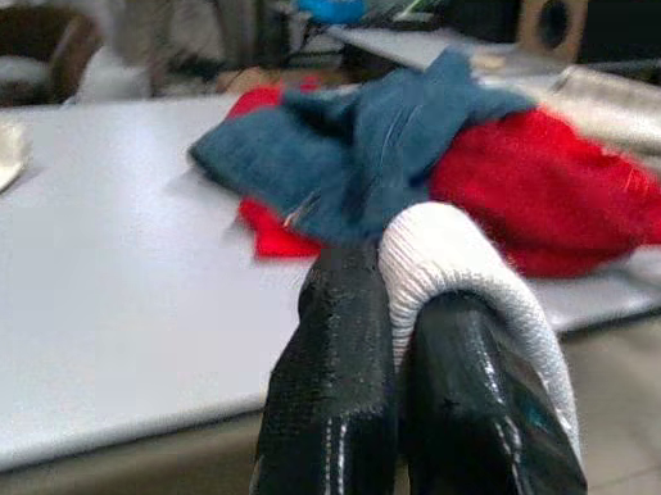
Of pixel (433, 246) and pixel (506, 127), the camera is closer to pixel (433, 246).
Depth comparison of pixel (230, 203) and pixel (336, 290): the farther is pixel (230, 203).
Comparing pixel (127, 421) with pixel (13, 210), the nearer to the camera is pixel (127, 421).
The z-distance from the camera to pixel (89, 359) is 12 inches.
